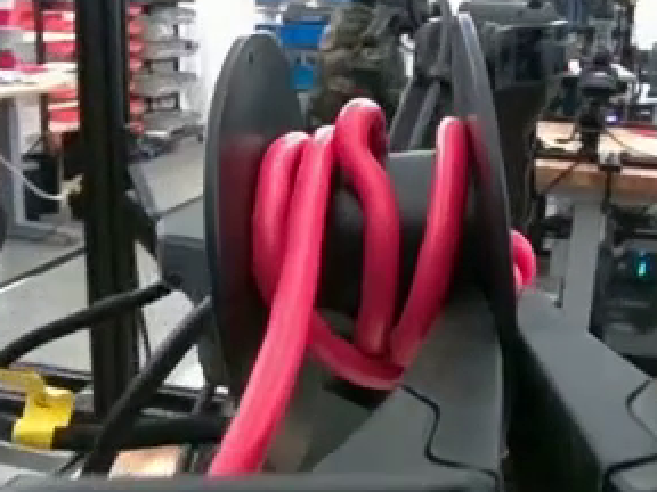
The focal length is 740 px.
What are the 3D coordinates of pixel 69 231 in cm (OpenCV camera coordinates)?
(-129.8, -8.3, 393.7)

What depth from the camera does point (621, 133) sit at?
2.428m

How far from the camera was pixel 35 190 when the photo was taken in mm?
3820

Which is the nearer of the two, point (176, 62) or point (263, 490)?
point (263, 490)

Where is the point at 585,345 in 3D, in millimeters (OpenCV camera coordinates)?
(29, 11, 81)

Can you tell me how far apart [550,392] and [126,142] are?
63.0 cm

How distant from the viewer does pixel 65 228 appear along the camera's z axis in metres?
3.934

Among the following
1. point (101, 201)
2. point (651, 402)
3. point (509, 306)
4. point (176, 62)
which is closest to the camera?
point (651, 402)

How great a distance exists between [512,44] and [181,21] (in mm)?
5389

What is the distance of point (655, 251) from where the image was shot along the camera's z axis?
8.123ft

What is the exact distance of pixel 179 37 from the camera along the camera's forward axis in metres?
5.489

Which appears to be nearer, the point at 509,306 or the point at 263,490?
the point at 263,490

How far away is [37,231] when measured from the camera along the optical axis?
3.889 metres

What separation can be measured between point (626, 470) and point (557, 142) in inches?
88.08

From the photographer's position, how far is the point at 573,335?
0.084m

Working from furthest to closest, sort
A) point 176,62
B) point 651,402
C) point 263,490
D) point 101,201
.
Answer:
point 176,62 → point 101,201 → point 651,402 → point 263,490

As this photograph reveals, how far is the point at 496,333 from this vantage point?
86 mm

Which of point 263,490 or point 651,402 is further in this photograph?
point 651,402

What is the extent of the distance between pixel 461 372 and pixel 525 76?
0.405 m

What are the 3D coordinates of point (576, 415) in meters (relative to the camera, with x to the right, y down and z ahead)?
(0.023, 0.016, 0.066)

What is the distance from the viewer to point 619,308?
8.469ft

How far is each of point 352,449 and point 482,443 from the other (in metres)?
0.011
